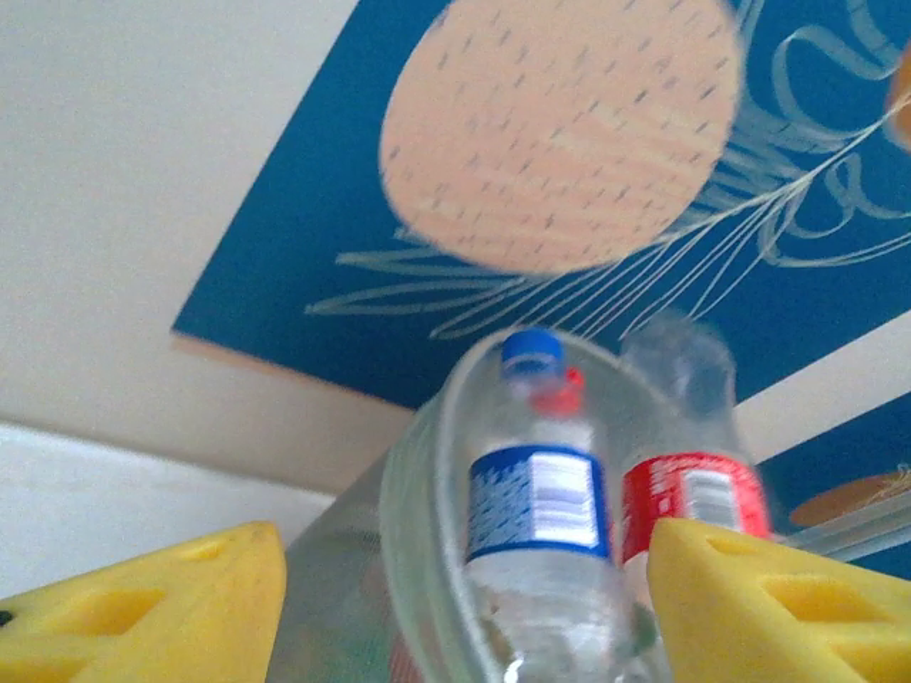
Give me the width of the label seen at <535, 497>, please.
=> Around 5 cm
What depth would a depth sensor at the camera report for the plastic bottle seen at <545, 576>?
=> Around 19 cm
